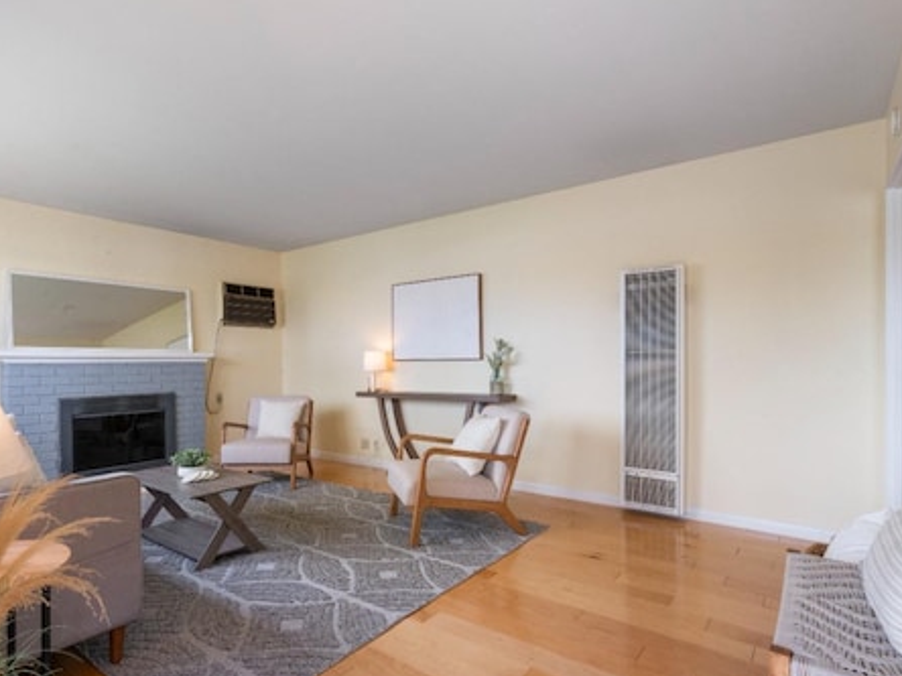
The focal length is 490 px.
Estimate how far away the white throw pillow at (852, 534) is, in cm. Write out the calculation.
Opposite edges: (825, 557), (888, 511)
Actual size ≈ 27.0 cm
Apparent size = √((888 - 825)² + (557 - 511)²) = 78 px
Distance = focal length · actual size / apparent size = 490 · 27.0 / 78 = 169.6 cm
